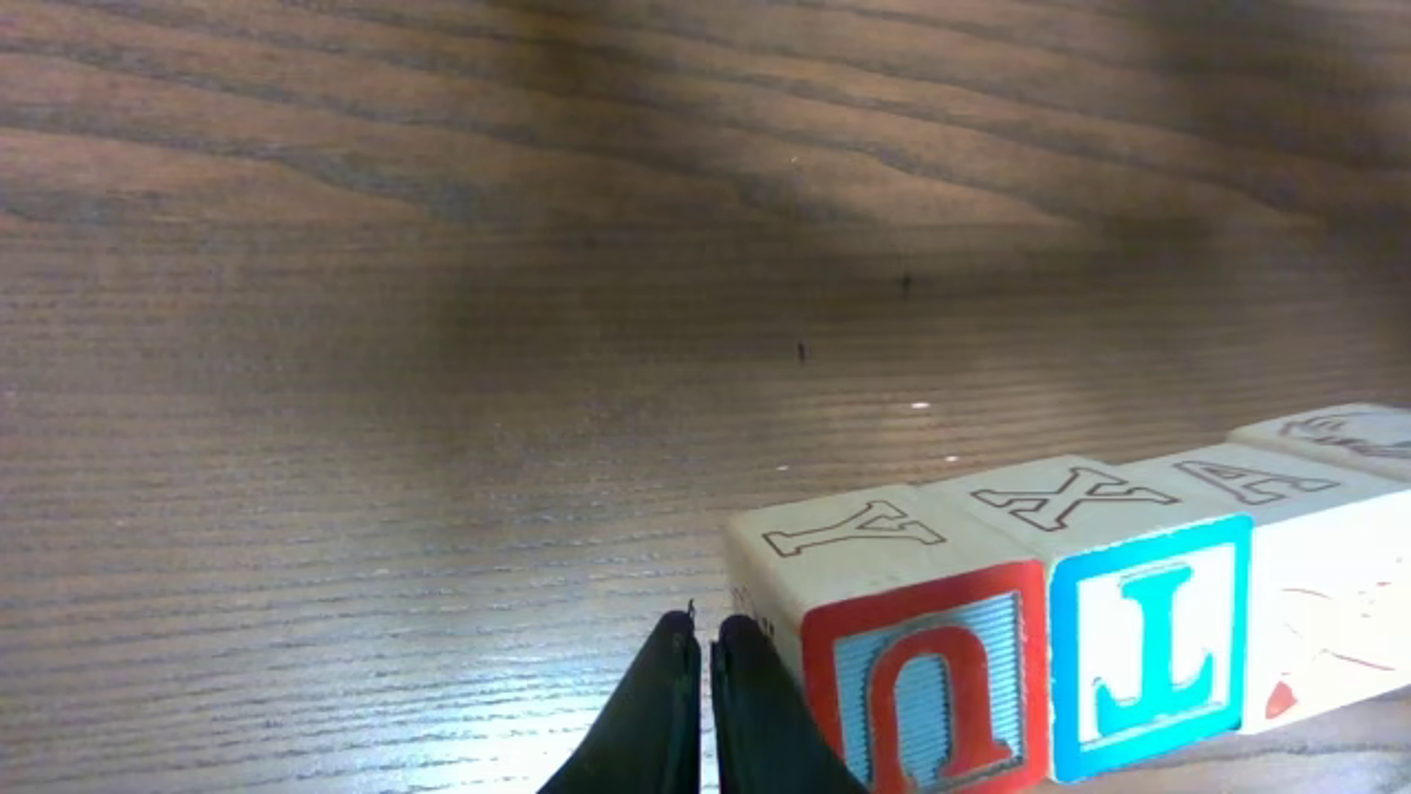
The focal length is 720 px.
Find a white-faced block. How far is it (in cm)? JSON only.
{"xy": [1330, 587], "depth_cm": 8.9}
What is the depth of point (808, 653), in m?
0.07
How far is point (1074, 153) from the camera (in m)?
0.22
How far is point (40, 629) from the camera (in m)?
0.15
